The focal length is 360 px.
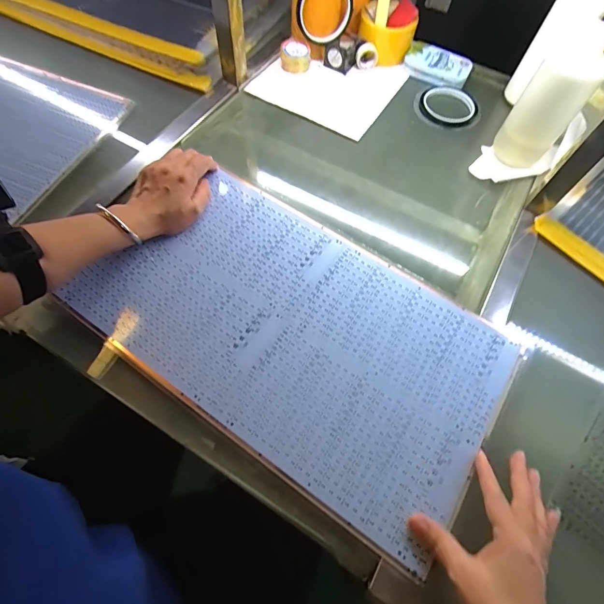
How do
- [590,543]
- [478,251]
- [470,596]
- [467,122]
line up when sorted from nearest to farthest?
[470,596]
[590,543]
[478,251]
[467,122]

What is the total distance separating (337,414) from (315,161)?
0.380 meters

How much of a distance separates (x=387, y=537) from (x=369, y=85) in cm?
67.2

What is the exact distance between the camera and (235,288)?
1.392 ft

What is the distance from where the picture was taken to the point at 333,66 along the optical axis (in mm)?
621

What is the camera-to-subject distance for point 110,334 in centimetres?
39.9

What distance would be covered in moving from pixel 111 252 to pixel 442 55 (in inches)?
24.65

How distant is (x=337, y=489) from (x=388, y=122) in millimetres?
522

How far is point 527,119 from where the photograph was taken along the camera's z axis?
0.479 m

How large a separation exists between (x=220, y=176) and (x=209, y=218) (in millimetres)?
74

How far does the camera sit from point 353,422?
0.363 meters

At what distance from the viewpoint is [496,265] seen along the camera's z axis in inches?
18.17

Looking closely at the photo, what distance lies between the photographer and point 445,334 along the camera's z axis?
411mm

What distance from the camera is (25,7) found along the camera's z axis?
68.1 centimetres

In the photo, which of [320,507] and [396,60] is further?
[396,60]

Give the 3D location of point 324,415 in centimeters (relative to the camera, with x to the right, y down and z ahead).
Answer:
(2.3, 11.6, 36.5)

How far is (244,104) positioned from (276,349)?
0.409 metres

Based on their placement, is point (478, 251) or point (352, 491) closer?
point (352, 491)

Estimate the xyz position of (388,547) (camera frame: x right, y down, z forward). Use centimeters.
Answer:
(7.6, 21.6, 31.7)

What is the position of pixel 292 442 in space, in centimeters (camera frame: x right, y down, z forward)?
(-1.0, 13.8, 35.1)

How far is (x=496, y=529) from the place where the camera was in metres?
0.295

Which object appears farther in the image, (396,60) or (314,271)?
(396,60)

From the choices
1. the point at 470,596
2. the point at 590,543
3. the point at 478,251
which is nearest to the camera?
the point at 470,596
